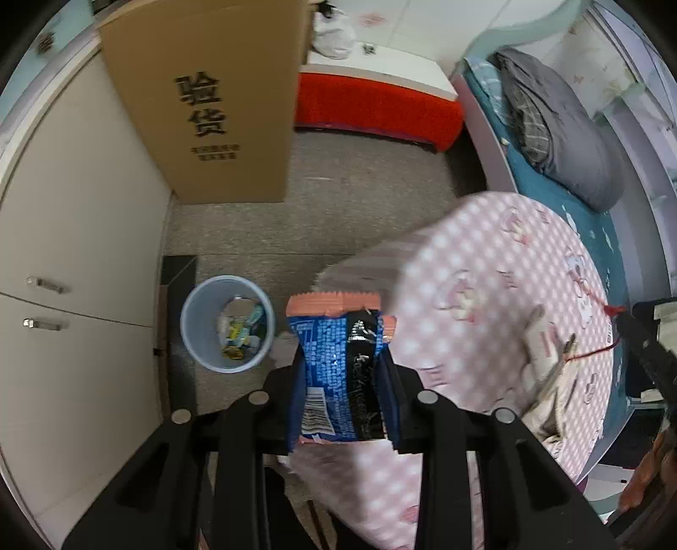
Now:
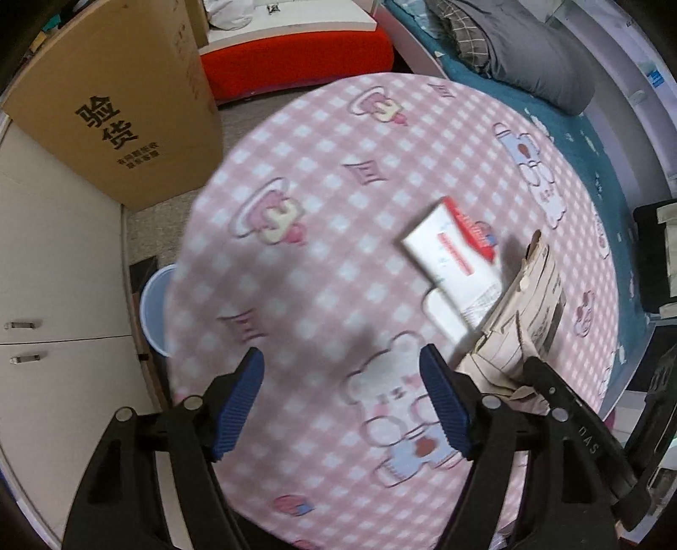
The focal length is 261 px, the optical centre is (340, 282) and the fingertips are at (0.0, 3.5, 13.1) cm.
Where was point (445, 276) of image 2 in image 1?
[537, 357]
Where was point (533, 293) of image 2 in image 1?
[565, 374]
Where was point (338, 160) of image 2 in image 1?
[495, 266]
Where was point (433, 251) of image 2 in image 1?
[536, 341]
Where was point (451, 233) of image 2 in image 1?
[546, 331]
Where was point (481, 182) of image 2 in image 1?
[555, 295]
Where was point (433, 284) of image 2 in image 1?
[529, 360]
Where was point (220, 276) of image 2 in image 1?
[425, 336]
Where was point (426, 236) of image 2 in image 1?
[535, 332]
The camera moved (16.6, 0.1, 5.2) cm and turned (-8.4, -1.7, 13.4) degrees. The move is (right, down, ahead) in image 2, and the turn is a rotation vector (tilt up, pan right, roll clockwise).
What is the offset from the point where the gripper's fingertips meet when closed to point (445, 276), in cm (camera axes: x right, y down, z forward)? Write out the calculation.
In image 1: (537, 357)
Lens distortion: too large to triangulate
Estimated depth ≈ 16.8 cm
Right of the camera ≈ 7.1 cm
Down from the camera ≈ -0.4 cm
From the fingertips = (right, down, depth) − fingertips = (7.1, -0.4, 16.8) − (0.0, 3.5, 13.1) = (7.1, -3.9, 3.7) cm
Would the fingertips close on that exact spot? no
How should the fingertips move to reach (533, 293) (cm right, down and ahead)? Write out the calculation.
In image 1: (565, 374)
Lens distortion: too large to triangulate
Estimated depth ≈ 17.2 cm
Right of the camera ≈ 15.9 cm
Down from the camera ≈ 0.9 cm
From the fingertips = (right, down, depth) − fingertips = (15.9, 0.9, 17.2) − (0.0, 3.5, 13.1) = (15.9, -2.6, 4.1) cm
Would the fingertips close on that exact spot? no
